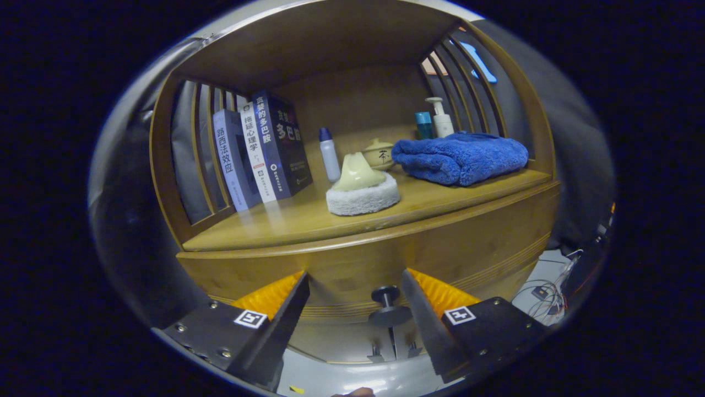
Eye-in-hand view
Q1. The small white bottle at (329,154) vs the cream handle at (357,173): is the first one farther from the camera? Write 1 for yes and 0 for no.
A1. 1

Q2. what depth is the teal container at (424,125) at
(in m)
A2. 0.364

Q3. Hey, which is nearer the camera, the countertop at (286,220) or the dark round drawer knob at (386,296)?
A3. dark round drawer knob

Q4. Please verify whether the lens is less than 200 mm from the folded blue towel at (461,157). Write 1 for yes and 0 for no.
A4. 1

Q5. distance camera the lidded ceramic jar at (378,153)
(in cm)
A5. 34.8

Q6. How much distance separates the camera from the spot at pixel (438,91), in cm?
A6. 36.9

